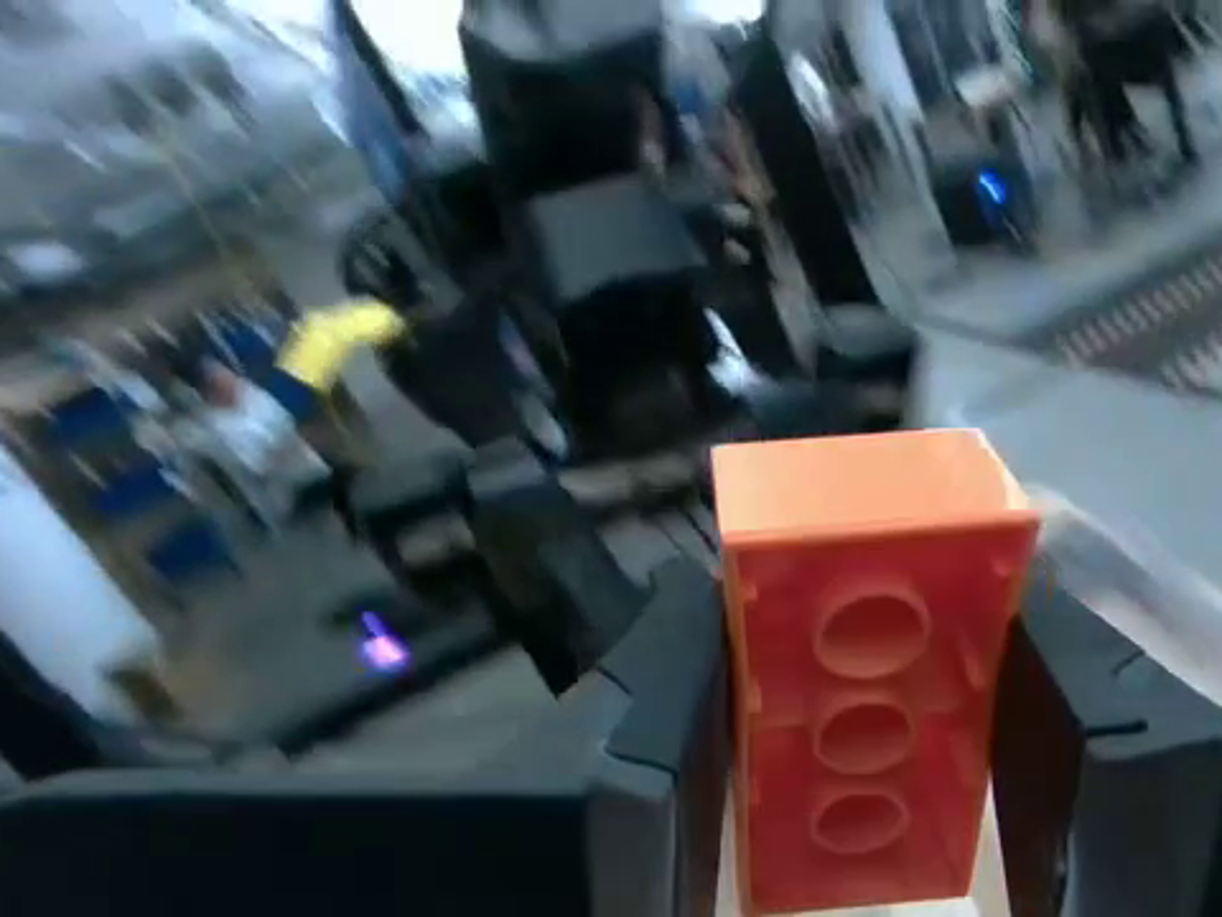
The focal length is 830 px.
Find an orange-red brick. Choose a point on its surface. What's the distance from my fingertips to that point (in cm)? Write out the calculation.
Where the fingertips would meet: pixel (813, 607), depth ≈ 10.9 cm
Orange-red brick: pixel (871, 661), depth ≈ 8.7 cm
Forward = object depth - fingertip depth = 8.7 - 10.9 = -2.2 cm
Right of the fingertips ≈ 0.4 cm
Down from the fingertips ≈ 0.2 cm
Straight-line distance = √(forward² + right² + down²) = √((-2.2)² + 0.4² + 0.2²) = 2.2 cm
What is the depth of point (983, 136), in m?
4.90
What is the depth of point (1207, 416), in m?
2.52
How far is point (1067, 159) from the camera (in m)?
4.87
